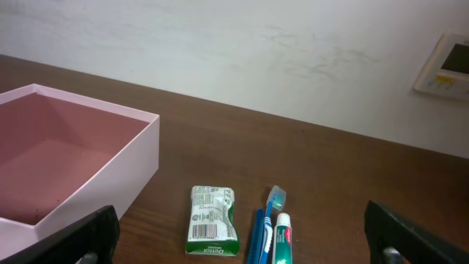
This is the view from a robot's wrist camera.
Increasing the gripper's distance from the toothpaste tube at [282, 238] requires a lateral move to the left.
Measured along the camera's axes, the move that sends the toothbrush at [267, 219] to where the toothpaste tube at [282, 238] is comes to 0.5 inches right, 0.4 inches down and 1.3 inches back.
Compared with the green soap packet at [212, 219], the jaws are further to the right in the image.
